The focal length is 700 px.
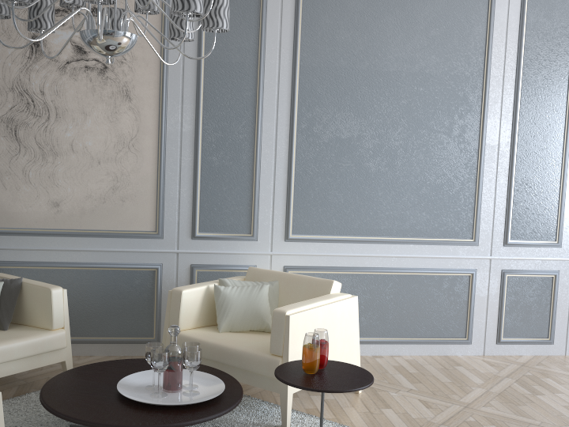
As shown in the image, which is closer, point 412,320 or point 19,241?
point 19,241

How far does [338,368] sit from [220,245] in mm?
1548

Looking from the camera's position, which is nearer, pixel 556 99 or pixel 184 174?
pixel 184 174

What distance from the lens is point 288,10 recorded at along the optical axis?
14.1ft

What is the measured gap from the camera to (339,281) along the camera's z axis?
14.8 feet

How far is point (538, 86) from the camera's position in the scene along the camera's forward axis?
4.64 metres

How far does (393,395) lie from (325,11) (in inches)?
91.3

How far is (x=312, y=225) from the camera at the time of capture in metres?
4.46

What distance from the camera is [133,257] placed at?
4271 millimetres

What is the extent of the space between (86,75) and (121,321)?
151 centimetres

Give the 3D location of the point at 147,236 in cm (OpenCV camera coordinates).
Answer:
(-84, 14, 426)

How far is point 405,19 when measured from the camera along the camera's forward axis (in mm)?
4439

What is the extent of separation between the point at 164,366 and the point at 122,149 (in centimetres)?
170

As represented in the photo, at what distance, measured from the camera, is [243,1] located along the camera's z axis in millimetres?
4247

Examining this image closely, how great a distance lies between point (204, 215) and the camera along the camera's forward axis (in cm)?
433

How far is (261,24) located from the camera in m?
4.27

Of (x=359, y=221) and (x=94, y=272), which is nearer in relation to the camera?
(x=94, y=272)

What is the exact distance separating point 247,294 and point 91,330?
3.66 ft

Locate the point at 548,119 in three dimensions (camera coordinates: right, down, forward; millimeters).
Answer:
(1729, -619, 4675)

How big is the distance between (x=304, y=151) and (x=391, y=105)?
63cm

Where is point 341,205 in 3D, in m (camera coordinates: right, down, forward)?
(0.36, -0.05, 4.48)
